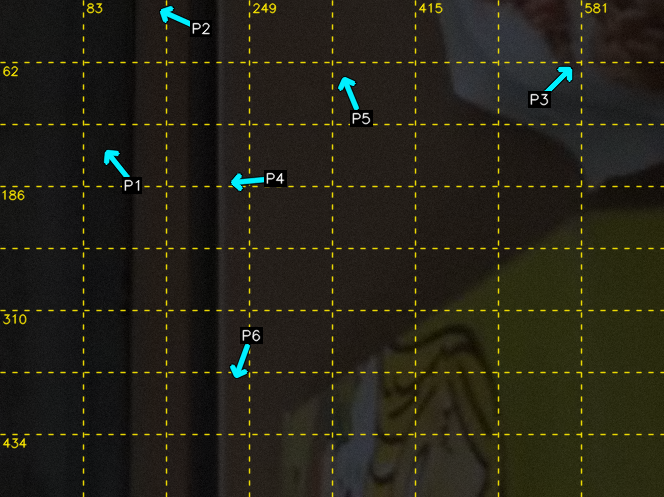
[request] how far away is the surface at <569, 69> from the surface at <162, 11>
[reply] 29.4 inches
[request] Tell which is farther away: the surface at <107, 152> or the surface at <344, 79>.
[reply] the surface at <107, 152>
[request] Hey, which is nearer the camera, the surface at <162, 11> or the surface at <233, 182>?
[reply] the surface at <233, 182>
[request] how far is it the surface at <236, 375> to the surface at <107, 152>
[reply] 30.2 inches
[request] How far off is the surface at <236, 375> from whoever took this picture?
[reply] 11.4 inches
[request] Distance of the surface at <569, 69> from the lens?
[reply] 10.9 inches
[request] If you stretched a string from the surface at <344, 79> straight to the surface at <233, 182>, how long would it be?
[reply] 1.2 inches
